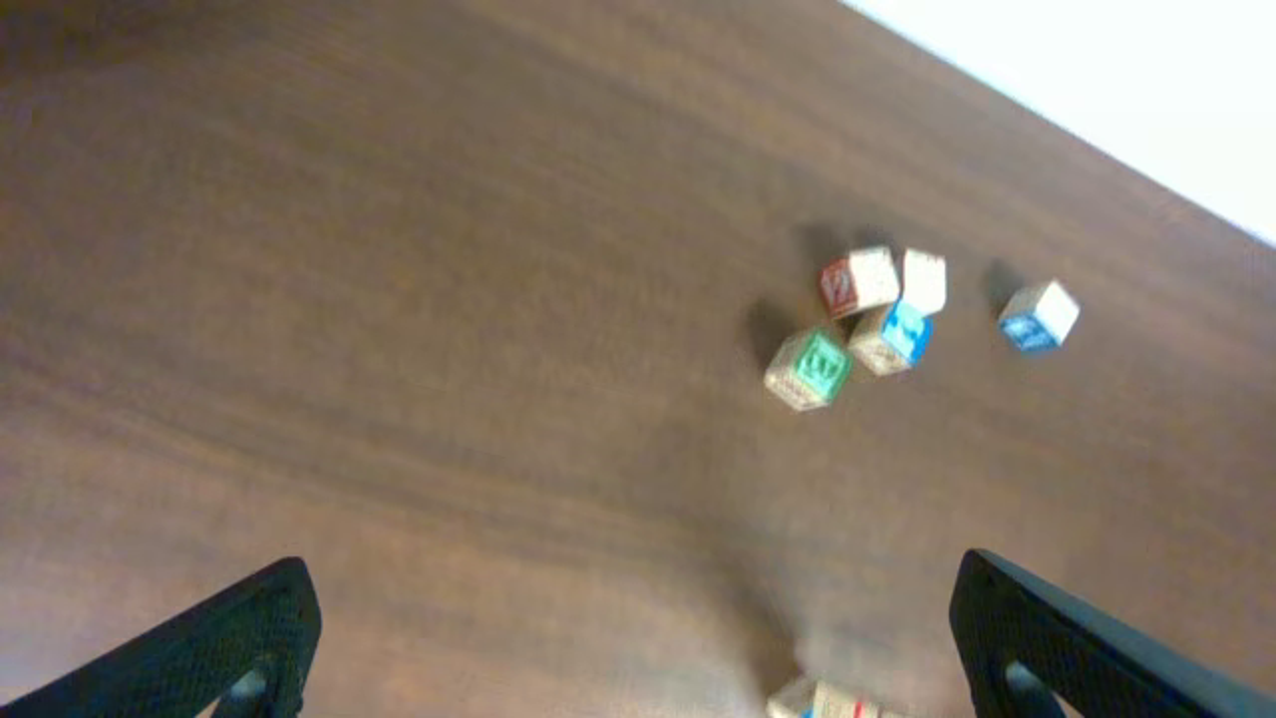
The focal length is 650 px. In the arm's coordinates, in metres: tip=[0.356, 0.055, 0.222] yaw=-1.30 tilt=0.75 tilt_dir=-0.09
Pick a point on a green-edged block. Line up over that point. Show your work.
Green-edged block: pixel (822, 365)
Spot straight below the gripper: (484, 536)
Gap right in the picture ≈ 0.175 m
Gap up in the picture ≈ 0.092 m
Picture right, in the arm's axes = (cos(yaw), sin(yaw)) = (cos(-1.30), sin(-1.30)) = (0.267, -0.964)
Picture up, in the arm's axes = (-sin(yaw), cos(yaw)) = (0.964, 0.267)
Move = gap right · picture right + gap up · picture up = 0.175 · (0.267, -0.964) + 0.092 · (0.964, 0.267) = (0.135, -0.144) m
Target = tip + move = (0.356, 0.055) + (0.135, -0.144) = (0.491, -0.089) m
Length of the move = √(0.135² + (-0.144)²) = 0.197 m
Already lined up (within 0.02 m)? 0.197 ≥ 0.02, so no
